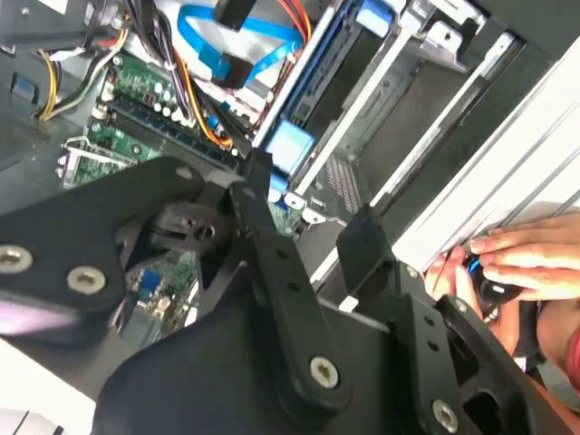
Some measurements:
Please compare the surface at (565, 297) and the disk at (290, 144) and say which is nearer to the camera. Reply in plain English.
The disk at (290, 144) sits closer.
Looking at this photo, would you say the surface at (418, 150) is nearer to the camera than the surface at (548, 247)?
Yes.
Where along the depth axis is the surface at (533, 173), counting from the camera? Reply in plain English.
37.5 cm, roughly.
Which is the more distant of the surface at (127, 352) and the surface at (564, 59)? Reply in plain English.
The more distant is the surface at (564, 59).
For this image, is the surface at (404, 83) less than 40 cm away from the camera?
Yes.
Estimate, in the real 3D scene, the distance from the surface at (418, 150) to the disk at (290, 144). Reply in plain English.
Just about 7.2 cm.
